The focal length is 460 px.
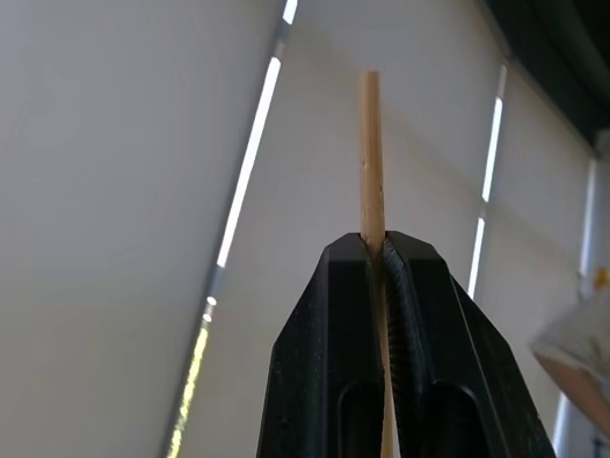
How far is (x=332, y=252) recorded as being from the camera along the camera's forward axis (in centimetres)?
8.5

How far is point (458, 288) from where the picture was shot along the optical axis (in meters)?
0.075

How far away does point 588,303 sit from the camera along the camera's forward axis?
980mm

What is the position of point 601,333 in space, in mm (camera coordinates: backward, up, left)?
(-924, -220, -620)

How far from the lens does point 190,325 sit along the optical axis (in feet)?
3.118

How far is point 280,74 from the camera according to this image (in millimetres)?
1067

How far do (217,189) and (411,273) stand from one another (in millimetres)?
922

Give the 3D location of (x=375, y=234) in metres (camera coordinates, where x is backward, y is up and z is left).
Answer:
(-0.095, -0.001, -0.015)

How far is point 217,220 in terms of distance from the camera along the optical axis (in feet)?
3.201

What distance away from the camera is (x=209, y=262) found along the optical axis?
0.970 m

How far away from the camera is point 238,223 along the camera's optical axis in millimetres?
1013

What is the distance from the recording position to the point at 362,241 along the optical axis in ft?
0.307

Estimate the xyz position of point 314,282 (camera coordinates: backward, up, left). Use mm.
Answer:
(-79, -9, -2)
